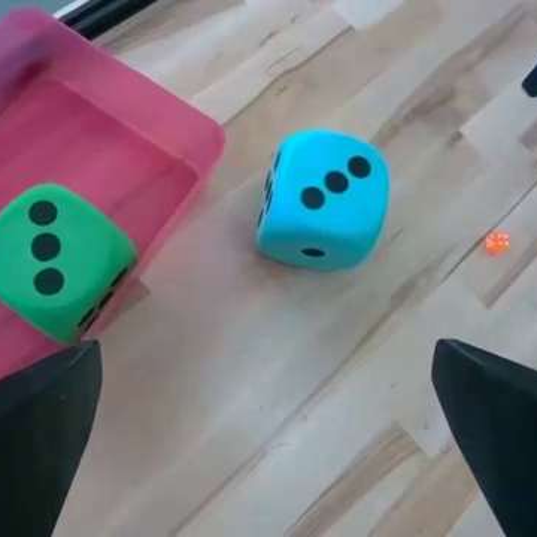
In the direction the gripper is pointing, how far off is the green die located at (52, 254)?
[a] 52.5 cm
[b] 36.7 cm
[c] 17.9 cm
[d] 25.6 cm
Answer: [c] 17.9 cm
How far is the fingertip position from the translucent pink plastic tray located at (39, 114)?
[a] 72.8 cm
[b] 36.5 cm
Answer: [b] 36.5 cm
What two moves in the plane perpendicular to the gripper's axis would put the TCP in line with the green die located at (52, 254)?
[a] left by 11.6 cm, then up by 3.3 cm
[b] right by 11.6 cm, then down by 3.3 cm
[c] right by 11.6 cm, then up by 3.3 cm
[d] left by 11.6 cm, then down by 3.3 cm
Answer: [d] left by 11.6 cm, then down by 3.3 cm
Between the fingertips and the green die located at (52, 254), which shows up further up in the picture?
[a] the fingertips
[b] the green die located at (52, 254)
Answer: [b] the green die located at (52, 254)
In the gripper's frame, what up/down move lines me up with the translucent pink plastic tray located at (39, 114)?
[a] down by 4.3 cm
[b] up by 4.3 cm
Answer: [b] up by 4.3 cm
